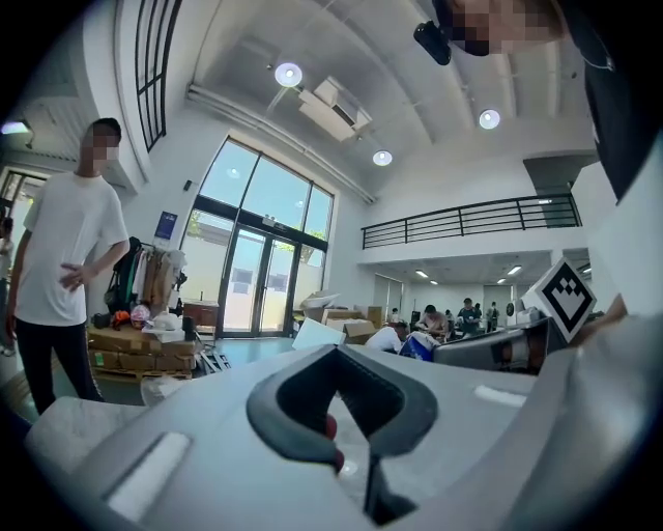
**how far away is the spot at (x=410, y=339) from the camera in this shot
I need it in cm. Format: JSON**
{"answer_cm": 145.1}

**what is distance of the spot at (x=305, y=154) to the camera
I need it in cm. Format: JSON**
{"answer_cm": 337.5}

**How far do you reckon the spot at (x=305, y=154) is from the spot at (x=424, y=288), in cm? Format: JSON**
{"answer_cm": 750.7}

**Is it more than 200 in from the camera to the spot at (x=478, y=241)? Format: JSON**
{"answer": false}

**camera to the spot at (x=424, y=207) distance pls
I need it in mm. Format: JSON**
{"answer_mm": 3808}

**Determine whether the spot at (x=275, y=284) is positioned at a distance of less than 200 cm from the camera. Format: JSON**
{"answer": false}

